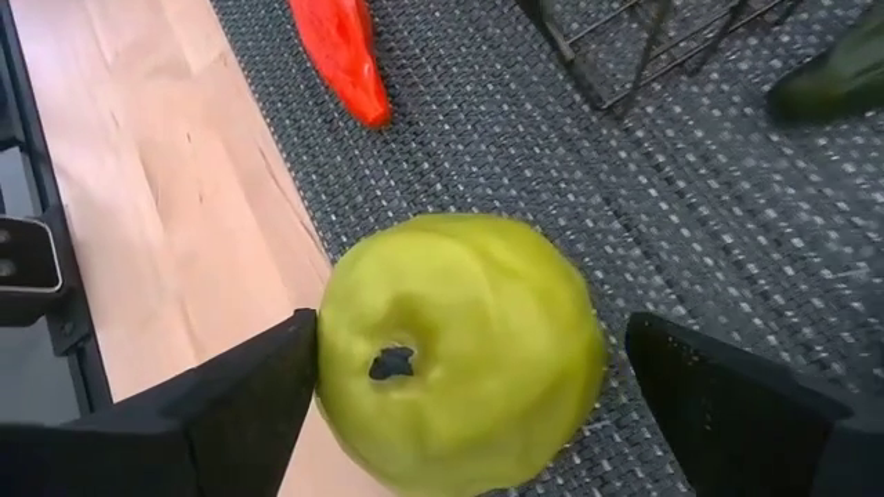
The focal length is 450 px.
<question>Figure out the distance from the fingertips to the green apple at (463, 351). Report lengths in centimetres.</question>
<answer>2.4 cm</answer>
